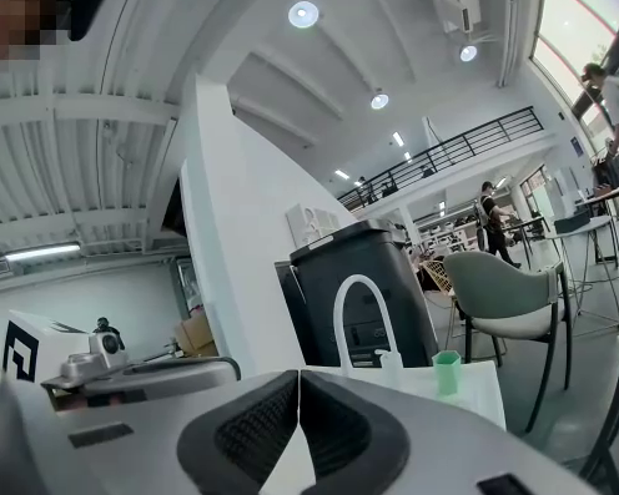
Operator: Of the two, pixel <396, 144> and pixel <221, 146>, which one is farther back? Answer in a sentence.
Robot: It's pixel <396, 144>.
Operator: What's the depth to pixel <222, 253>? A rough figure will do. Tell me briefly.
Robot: Approximately 26 inches.
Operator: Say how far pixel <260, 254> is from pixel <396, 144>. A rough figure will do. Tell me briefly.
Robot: roughly 250 inches
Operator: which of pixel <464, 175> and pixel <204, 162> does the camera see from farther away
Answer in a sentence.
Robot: Pixel <464, 175> is deeper.
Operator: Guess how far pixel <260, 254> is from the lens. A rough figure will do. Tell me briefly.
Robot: Around 31 inches.
